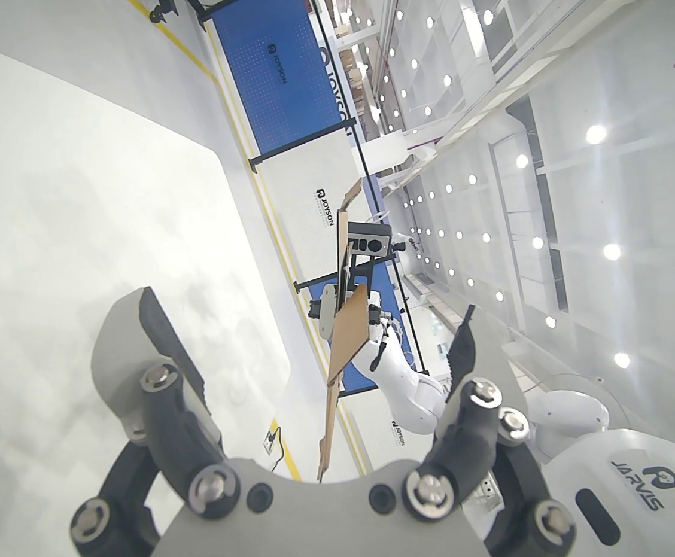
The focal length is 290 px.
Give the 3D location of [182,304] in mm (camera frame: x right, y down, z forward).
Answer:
(-226, 37, 402)

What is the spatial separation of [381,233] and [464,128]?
612.4cm

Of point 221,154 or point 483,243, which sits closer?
point 221,154

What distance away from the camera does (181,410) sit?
0.066 metres

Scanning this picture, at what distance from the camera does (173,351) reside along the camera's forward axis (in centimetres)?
8.4

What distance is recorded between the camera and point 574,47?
11.673 ft

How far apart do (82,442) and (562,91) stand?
5669mm

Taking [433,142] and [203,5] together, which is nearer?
[203,5]

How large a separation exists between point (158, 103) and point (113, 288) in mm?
1873

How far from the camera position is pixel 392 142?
5.387 m

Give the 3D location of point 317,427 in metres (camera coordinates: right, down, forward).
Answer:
(-0.188, 1.411, 2.613)

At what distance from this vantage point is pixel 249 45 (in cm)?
286.3

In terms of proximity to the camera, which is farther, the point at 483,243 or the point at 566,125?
the point at 483,243

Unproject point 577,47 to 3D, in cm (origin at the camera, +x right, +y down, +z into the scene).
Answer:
(302.3, -290.9, 353.2)

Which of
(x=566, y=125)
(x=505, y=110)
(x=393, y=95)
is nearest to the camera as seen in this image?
(x=566, y=125)

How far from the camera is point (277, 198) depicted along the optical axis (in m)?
3.188

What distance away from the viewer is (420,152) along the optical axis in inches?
244.31

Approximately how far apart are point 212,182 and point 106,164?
29.4cm

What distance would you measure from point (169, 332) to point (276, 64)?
356.3 cm

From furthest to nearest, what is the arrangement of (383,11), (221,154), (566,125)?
(383,11), (566,125), (221,154)

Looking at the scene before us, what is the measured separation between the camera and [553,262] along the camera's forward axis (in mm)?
4886

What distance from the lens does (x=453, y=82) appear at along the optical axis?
17.218 feet

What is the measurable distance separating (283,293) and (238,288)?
2338 millimetres
